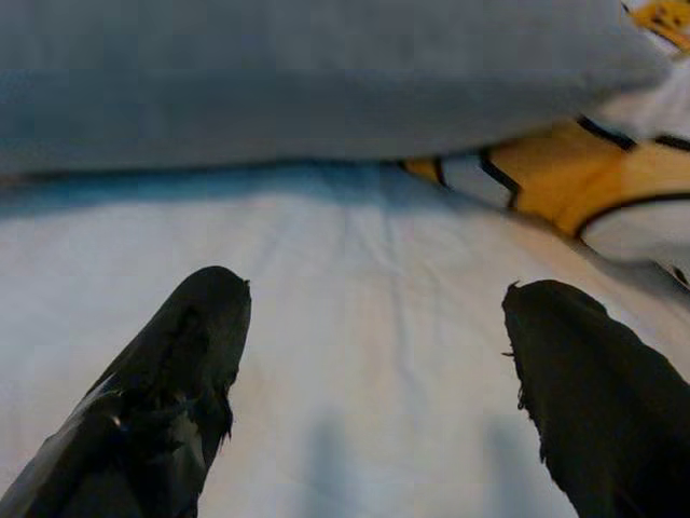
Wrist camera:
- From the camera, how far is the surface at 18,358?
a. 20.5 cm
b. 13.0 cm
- a.
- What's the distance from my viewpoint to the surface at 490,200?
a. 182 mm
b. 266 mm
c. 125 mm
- b.
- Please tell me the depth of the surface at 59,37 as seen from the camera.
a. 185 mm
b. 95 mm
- a.
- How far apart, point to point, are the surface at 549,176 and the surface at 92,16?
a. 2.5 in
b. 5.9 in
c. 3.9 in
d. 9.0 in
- d.
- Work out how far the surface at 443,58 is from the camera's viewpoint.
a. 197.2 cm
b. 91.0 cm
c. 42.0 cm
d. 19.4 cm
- d.
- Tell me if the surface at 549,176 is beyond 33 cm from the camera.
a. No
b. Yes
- a.
